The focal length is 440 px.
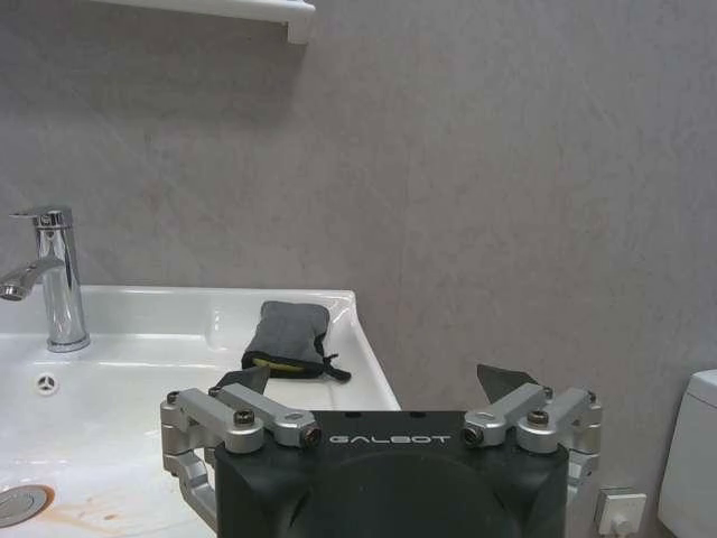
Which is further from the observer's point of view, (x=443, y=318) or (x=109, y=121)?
(x=443, y=318)

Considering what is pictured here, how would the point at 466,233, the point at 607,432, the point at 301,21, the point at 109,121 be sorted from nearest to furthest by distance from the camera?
the point at 301,21 → the point at 109,121 → the point at 466,233 → the point at 607,432

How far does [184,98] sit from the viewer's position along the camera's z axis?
0.613 meters

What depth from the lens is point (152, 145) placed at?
61.9cm

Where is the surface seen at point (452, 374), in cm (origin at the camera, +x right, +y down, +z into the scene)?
(17.6, 18.4, 78.0)

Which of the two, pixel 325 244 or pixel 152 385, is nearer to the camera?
pixel 152 385

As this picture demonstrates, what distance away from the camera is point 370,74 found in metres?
0.647

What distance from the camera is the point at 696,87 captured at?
732mm

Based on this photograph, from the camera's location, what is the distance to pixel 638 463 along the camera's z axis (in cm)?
88.7

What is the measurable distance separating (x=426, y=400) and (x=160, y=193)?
1.831 ft

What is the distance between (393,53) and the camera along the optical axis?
64.6cm

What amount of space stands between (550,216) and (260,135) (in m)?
0.496

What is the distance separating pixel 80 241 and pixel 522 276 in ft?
2.320

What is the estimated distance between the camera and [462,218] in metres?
0.720

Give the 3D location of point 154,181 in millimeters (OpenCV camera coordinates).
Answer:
(-290, -132, 630)

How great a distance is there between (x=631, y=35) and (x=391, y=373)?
68.0cm

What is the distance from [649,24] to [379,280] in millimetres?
600

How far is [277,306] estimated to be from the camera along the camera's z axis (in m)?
0.633

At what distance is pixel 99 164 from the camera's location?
0.614 metres

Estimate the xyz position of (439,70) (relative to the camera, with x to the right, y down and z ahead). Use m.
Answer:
(0.131, -0.308, 0.662)

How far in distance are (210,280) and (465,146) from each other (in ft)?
1.490

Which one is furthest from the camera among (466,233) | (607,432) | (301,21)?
(607,432)

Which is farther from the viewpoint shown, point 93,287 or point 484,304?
point 484,304
